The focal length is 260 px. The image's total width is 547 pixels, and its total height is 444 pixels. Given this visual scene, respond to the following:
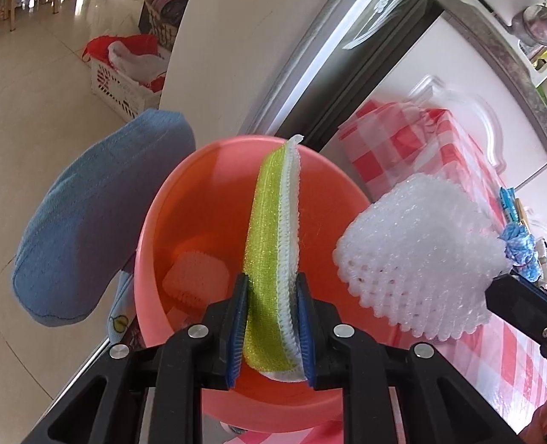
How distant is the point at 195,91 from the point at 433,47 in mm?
457

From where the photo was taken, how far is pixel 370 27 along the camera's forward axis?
37.1 centimetres

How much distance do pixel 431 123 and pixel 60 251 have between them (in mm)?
577

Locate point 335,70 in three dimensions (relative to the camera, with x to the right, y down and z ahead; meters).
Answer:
(0.134, -0.327, 0.486)

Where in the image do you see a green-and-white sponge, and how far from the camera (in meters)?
(273, 227), 0.126 meters

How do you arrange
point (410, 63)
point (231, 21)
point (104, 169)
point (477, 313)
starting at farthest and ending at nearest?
point (410, 63) → point (231, 21) → point (104, 169) → point (477, 313)

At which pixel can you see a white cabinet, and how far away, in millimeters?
(464, 74), 351 millimeters

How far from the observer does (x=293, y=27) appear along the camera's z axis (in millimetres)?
212

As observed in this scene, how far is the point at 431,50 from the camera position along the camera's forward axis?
0.360 meters

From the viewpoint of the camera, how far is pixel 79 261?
0.168m

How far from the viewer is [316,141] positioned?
80.9 centimetres

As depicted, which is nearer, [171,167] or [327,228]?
[171,167]

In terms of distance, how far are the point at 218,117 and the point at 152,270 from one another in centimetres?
28.9

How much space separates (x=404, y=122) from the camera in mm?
458

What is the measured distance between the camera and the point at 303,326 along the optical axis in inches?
3.52

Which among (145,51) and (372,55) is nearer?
(372,55)

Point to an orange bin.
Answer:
(196, 176)

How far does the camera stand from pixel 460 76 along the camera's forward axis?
36.0cm

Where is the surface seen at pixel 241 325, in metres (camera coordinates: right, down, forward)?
(-0.012, 0.038, 0.092)

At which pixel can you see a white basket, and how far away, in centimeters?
(124, 78), 63.6 centimeters

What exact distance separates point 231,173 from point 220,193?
35 mm
